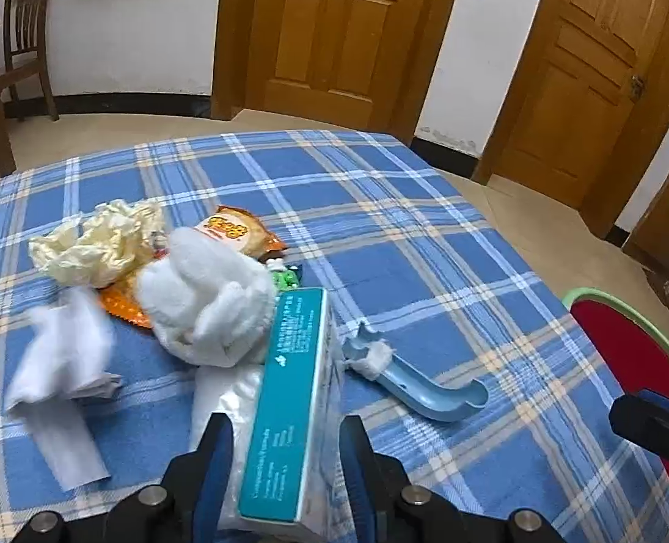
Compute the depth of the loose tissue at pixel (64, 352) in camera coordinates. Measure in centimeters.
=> I'd estimate 10.0 cm.
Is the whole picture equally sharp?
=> No, the white item at left is blurry.
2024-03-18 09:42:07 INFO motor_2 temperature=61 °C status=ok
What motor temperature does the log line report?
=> 61 °C
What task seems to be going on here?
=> A gripper seems to be picking up or placing a box on a cluttered table.
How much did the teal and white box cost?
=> Can't tell from the photo.
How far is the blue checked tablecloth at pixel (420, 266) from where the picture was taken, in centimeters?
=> Maybe 25.3 cm.
